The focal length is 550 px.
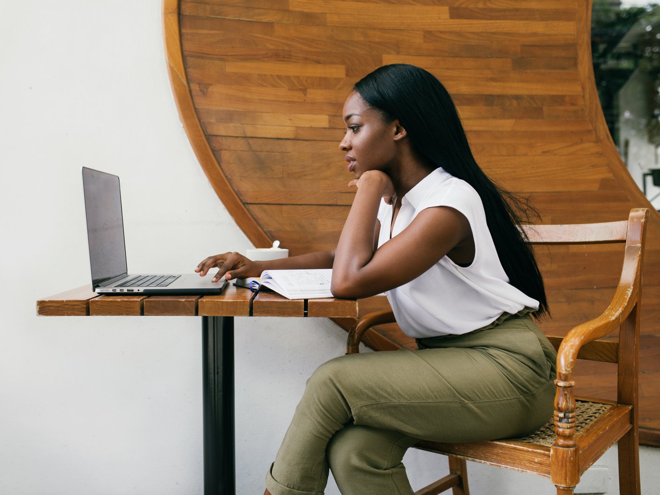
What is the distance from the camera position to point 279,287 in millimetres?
1094

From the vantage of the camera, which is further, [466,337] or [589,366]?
[589,366]

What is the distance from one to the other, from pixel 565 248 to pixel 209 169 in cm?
124

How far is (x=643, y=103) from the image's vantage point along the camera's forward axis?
6.99 ft

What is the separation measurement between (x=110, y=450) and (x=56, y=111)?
1118 millimetres

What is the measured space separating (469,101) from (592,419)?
115 centimetres

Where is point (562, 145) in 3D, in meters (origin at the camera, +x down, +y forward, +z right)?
(-0.36, 1.96, 0.82)

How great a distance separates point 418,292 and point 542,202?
3.24 ft

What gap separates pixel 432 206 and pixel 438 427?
42 centimetres

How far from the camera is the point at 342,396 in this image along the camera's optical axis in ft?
3.24

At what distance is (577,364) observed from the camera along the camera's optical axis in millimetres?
1868

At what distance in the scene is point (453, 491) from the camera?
5.44 ft

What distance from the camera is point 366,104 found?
4.11 feet

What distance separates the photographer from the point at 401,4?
6.20 ft

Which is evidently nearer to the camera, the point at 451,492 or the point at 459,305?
the point at 459,305

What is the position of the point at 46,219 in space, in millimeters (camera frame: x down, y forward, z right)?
(-91, 1747, -912)

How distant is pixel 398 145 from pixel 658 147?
4.66 ft

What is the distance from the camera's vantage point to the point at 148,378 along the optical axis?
1.81 metres

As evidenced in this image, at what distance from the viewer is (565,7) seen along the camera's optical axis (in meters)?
1.98

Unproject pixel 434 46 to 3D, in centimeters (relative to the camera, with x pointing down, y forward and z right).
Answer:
(-69, 190, 36)
